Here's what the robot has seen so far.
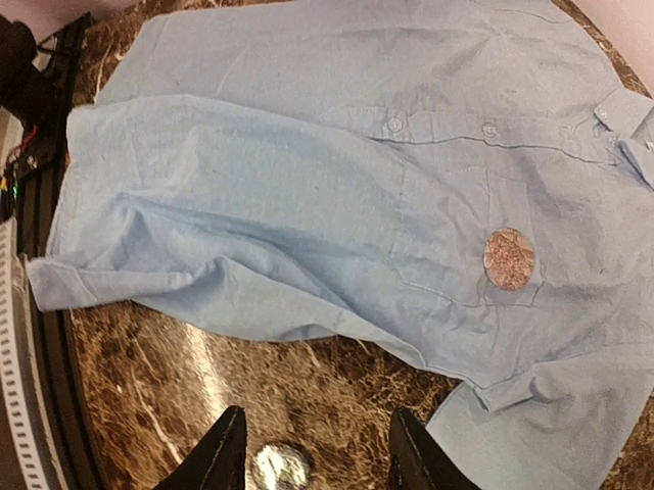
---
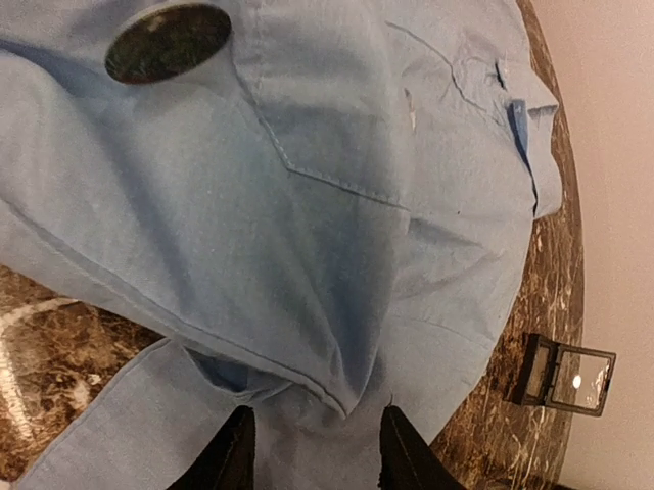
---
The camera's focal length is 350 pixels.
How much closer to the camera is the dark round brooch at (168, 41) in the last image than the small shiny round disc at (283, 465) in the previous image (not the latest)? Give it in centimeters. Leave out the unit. 12.5
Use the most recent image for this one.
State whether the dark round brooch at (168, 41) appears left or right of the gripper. left
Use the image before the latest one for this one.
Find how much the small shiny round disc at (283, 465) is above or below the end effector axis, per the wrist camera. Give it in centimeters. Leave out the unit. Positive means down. 14.6
